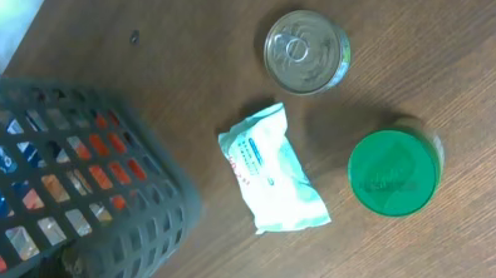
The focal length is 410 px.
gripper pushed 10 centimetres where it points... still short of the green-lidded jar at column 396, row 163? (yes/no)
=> yes
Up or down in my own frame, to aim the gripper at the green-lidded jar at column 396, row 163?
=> down
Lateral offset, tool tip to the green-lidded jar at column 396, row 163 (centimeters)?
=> 7.1 to the right
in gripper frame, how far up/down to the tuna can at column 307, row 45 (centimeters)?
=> 2.7 down
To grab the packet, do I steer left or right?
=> left
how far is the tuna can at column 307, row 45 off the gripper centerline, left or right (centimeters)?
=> 0.7 to the right
